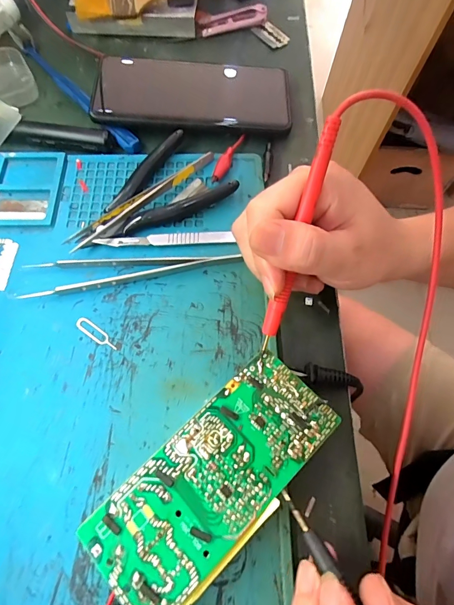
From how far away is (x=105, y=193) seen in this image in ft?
0.919

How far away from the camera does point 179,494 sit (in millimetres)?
187

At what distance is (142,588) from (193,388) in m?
0.098

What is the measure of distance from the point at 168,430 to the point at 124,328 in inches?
2.80

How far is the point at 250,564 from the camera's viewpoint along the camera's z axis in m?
0.197

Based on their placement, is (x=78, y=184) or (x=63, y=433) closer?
(x=63, y=433)

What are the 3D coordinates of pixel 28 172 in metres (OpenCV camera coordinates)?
(-0.158, -0.104, 0.284)

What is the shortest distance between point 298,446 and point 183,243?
5.96 inches

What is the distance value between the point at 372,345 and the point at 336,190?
0.350m

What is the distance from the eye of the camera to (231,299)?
250mm

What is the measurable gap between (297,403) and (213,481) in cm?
6.0

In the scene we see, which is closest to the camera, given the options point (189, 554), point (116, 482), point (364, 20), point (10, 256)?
point (189, 554)

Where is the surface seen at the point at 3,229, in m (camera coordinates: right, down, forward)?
(-0.165, -0.054, 0.264)

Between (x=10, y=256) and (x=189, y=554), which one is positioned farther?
(x=10, y=256)

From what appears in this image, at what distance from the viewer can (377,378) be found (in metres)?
0.487

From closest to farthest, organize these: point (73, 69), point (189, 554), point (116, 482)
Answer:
1. point (189, 554)
2. point (116, 482)
3. point (73, 69)

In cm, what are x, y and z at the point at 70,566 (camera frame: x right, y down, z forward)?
(-8.2, 13.7, 19.4)

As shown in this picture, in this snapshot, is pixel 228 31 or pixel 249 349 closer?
pixel 249 349

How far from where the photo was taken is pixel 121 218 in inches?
10.27

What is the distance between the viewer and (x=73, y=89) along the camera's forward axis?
1.028 ft

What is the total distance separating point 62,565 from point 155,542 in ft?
0.192

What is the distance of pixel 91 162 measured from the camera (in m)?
0.290

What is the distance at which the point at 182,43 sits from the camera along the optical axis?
34.9cm
